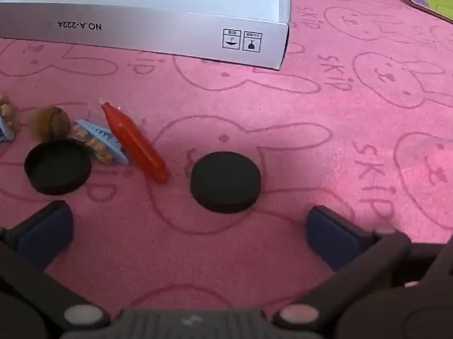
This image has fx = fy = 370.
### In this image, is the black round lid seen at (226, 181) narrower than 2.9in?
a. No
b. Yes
b

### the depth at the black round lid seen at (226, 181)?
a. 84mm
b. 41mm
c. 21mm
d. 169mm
d

